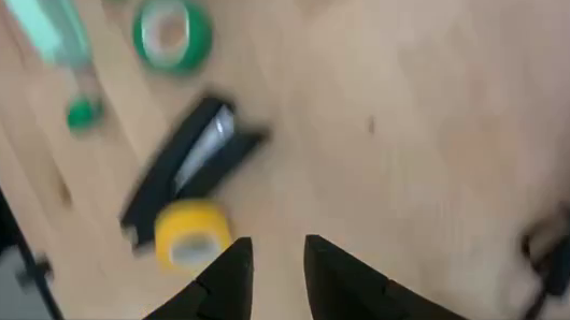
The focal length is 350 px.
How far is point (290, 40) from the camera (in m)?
0.27
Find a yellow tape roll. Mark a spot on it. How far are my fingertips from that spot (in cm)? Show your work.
Where the fingertips would meet: at (277, 248), depth ≈ 10.9 cm
Yellow tape roll: at (193, 231), depth ≈ 26.5 cm
Ahead = object depth - fingertip depth = 26.5 - 10.9 = 15.6 cm
Right of the fingertips ≈ -4.9 cm
Down from the fingertips ≈ 1.4 cm
Total distance = sqrt(ahead^2 + right^2 + down^2) = sqrt(15.6^2 + (-4.9)^2 + 1.4^2) = 16.4 cm
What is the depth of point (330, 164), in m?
0.27
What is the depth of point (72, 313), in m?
0.39
